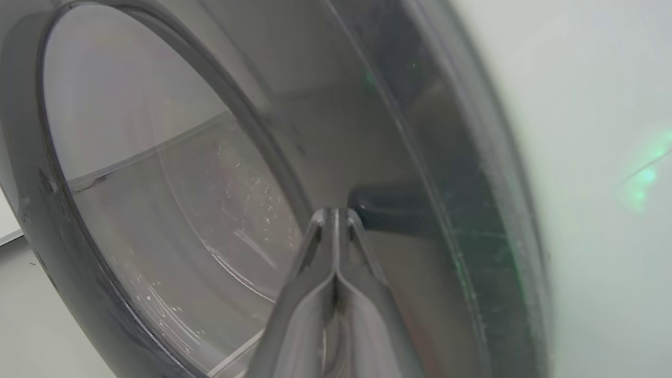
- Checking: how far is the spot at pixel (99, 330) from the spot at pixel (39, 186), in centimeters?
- 14.1 cm
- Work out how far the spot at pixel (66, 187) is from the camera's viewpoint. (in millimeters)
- 300 mm
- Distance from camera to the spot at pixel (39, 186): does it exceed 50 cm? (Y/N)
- N
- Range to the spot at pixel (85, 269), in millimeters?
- 315 mm
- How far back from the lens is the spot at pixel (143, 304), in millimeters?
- 318 mm
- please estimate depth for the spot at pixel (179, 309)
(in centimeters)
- 32.3 cm
